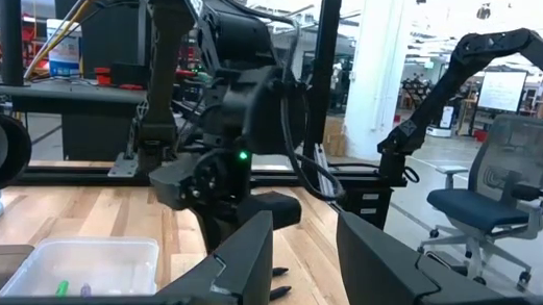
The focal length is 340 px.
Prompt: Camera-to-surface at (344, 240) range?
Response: approximately 9.3 centimetres

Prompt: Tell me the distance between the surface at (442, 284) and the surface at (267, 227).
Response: approximately 4.5 centimetres

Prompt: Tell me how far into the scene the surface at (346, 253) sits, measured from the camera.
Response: approximately 9.2 centimetres

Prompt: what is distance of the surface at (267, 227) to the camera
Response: approximately 9.1 centimetres

